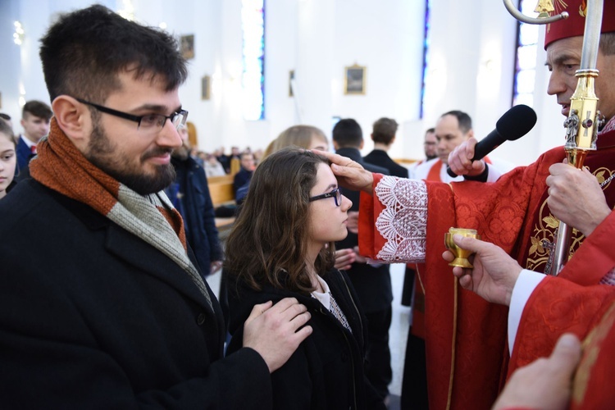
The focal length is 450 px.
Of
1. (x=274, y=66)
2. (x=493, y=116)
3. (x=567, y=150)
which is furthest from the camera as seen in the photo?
(x=274, y=66)

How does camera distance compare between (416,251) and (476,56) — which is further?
(476,56)

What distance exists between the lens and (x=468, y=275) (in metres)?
1.44

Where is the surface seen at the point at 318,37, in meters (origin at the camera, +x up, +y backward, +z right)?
(3.42, -9.16, 0.23)

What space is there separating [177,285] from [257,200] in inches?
25.4

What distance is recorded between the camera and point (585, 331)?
1.07 m

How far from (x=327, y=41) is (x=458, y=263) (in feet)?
28.1

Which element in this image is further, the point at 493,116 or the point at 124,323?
the point at 493,116

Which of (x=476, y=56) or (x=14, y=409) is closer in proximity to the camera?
(x=14, y=409)

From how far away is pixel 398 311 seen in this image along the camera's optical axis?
195 inches

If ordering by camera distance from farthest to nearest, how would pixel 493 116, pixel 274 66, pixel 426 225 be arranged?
pixel 274 66, pixel 493 116, pixel 426 225

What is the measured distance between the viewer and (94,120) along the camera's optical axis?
1100 mm

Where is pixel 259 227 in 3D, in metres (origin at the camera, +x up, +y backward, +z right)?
(-0.08, -1.67, -0.18)

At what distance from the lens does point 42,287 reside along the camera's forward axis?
929mm

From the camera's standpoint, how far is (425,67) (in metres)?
15.9

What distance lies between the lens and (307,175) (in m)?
1.69

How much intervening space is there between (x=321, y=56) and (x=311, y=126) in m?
6.52

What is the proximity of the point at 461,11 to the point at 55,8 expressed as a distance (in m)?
10.2

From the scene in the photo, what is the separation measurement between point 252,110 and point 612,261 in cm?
1719

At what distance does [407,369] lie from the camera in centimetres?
295

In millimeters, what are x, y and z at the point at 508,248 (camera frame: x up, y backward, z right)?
(-167, -1706, 766)

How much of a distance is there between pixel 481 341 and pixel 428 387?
0.30 metres

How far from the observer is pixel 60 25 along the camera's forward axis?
1.09 m
